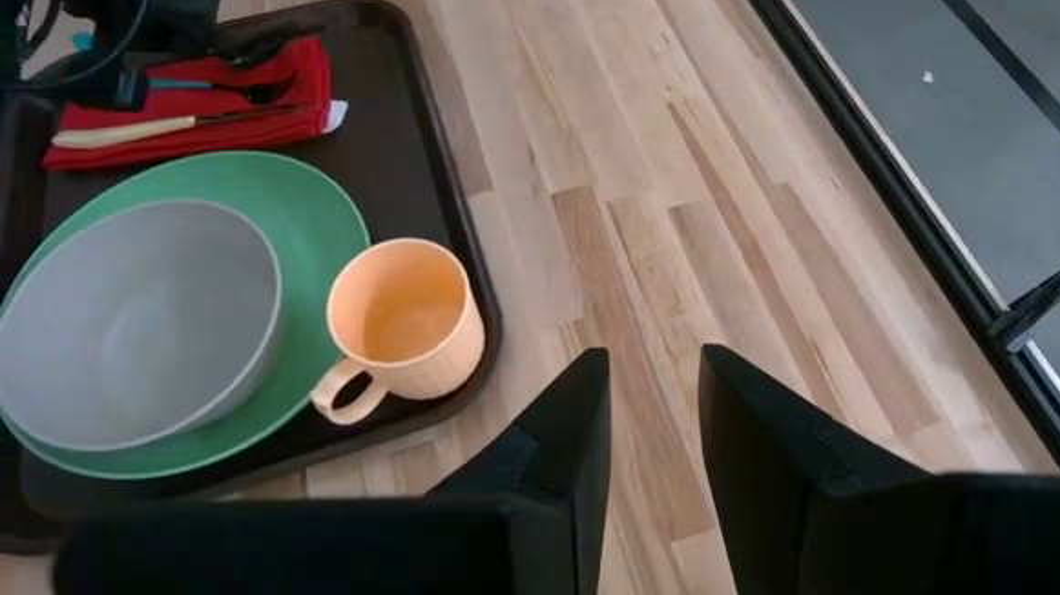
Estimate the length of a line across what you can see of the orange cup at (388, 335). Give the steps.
Real size ≈ 9.9 cm
Endpoints: (363, 252), (408, 397)
Apparent size = √((408 − 363)² + (397 − 252)²) = 152 px
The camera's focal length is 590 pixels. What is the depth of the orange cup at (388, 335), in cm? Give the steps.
Depth = focal length × real size / apparent size = 590 × 9.9 / 152 = 38.4 cm
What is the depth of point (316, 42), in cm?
57.0
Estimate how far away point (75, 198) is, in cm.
49.6
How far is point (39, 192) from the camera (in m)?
0.49
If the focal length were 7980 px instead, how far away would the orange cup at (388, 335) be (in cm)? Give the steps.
Depth = focal length × real size / apparent size = 7980 × 9.9 / 152 = 519.8 cm
